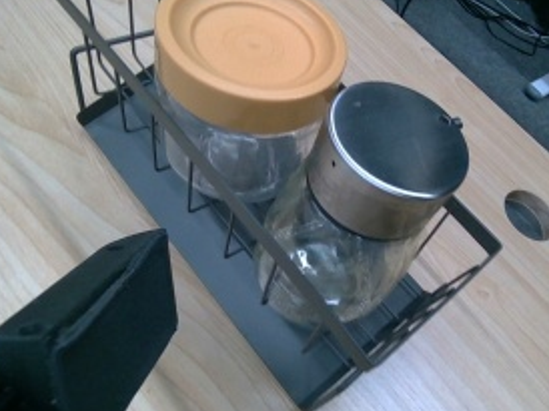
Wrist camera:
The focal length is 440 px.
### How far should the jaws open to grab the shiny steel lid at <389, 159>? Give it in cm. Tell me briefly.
The width across the shiny steel lid at <389, 159> works out to 4.5 centimeters.

